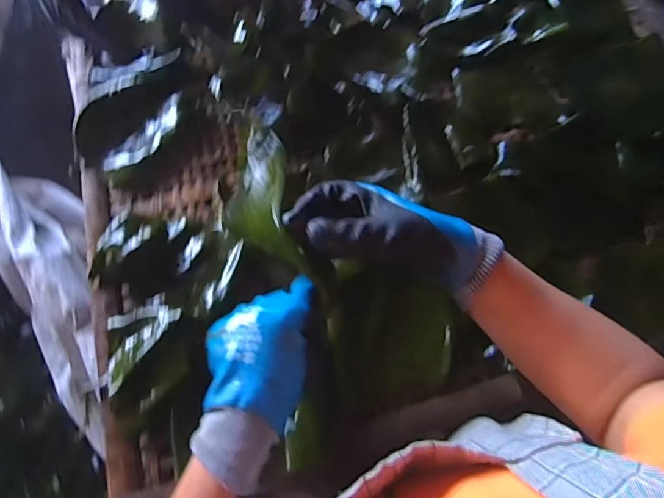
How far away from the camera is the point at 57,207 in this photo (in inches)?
43.13

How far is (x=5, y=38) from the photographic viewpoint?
152.3 centimetres

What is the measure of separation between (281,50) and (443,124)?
289 millimetres

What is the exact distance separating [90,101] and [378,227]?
0.58m

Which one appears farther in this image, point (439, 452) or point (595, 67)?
point (595, 67)

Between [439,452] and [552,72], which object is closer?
[439,452]

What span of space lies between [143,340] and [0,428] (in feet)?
2.14

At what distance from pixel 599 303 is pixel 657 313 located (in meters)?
0.08

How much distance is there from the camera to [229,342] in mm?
379

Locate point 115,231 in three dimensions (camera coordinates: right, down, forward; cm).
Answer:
(-29.6, -2.7, 64.9)

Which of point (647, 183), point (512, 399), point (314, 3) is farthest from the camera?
point (314, 3)

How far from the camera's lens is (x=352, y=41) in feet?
2.49

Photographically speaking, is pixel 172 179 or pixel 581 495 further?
pixel 172 179

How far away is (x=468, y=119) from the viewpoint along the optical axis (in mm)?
700

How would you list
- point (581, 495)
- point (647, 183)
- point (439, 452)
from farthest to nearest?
point (647, 183) → point (439, 452) → point (581, 495)

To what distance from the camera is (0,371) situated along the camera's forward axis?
1.09 meters

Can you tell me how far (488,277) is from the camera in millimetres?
380

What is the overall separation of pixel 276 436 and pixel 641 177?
63.9cm

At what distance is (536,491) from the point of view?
255 millimetres

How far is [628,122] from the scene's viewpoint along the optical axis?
0.71 m

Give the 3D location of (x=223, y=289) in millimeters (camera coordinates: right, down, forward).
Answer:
(-136, 48, 602)

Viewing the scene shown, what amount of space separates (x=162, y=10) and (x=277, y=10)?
0.24 meters

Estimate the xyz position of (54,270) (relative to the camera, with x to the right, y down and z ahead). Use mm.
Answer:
(-515, 36, 887)
